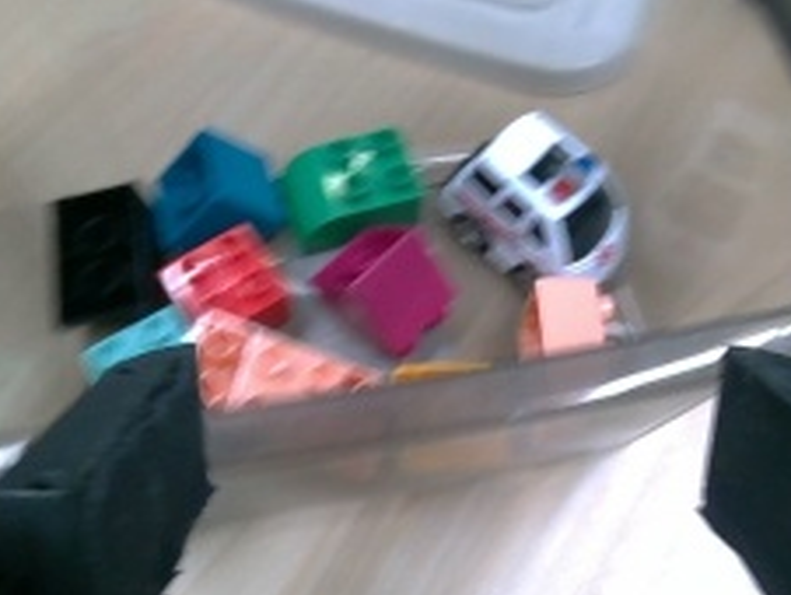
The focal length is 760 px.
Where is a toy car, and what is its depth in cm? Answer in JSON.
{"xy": [537, 211], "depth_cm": 25.0}
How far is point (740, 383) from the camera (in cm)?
9.2
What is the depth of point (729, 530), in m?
0.095
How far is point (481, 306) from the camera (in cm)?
27.8
